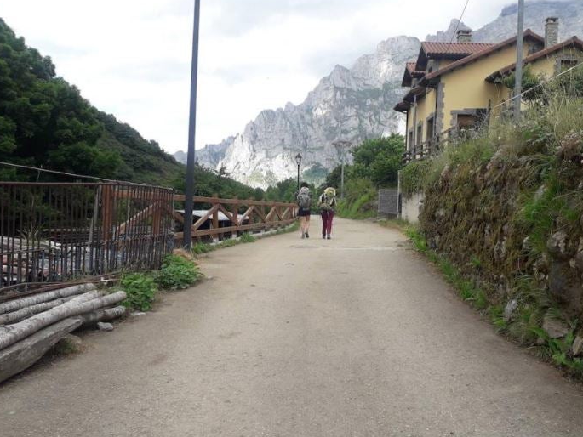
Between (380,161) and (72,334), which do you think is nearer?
(72,334)

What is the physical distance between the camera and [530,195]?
6069mm

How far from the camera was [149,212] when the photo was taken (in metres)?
9.03

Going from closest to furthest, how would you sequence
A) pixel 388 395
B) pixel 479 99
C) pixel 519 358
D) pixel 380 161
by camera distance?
pixel 388 395 < pixel 519 358 < pixel 479 99 < pixel 380 161

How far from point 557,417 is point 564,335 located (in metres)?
1.26

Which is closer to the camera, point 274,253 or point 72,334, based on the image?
point 72,334

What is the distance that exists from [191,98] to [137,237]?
414cm

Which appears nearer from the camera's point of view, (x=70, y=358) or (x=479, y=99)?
(x=70, y=358)

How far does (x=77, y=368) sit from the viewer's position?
5.11 metres

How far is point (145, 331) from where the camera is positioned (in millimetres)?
6406

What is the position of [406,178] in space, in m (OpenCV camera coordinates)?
(5.67, -1.95, 26.52)

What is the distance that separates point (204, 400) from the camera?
14.2 ft

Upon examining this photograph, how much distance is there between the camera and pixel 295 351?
18.1 ft

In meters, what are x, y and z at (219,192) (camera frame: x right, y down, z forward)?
(-4.13, -1.49, 31.57)

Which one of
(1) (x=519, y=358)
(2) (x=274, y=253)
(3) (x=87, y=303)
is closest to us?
(1) (x=519, y=358)

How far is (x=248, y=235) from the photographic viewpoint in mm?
16934

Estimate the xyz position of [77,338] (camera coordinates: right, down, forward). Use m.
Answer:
(-2.19, 1.23, 5.73)

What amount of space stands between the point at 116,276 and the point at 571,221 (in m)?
5.82

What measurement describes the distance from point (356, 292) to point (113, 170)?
18141 mm

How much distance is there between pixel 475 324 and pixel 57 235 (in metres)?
5.26

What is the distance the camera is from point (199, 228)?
578 inches

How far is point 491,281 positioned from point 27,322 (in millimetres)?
5301

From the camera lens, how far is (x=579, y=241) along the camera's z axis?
477 centimetres
